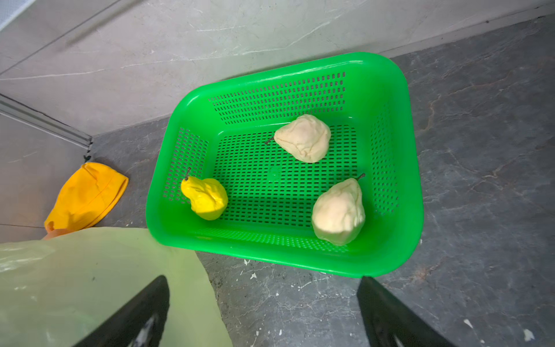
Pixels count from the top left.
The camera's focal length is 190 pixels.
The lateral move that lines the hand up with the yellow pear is 10.8 centimeters to the left.
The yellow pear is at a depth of 33.0 centimeters.
